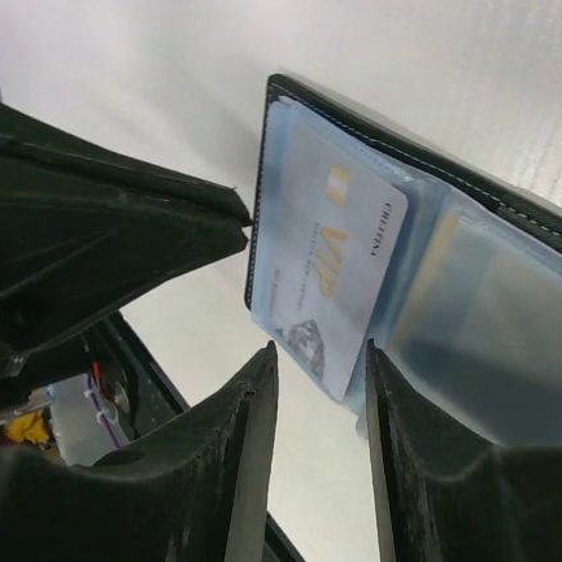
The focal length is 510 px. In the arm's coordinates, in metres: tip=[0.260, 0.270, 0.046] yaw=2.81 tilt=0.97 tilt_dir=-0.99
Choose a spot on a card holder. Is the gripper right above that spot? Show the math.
Card holder: pixel (530, 327)
Spot straight below the gripper: (376, 337)
Offset right in the image ≈ 0.049 m
Offset up in the image ≈ 0.018 m
Image right, in the arm's axes = (cos(yaw), sin(yaw)) = (cos(2.81), sin(2.81)) = (-0.946, 0.326)
Image up, in the arm's axes = (-sin(yaw), cos(yaw)) = (-0.326, -0.946)
Move = offset right · image right + offset up · image up = 0.049 · (-0.946, 0.326) + 0.018 · (-0.326, -0.946) = (-0.052, -0.001) m
Target = tip + move = (0.260, 0.270) + (-0.052, -0.001) = (0.208, 0.269) m
Length of the move = √((-0.052)² + (-0.001)²) = 0.052 m
Lined up (within 0.02 m)? 0.052 ≥ 0.02, so no
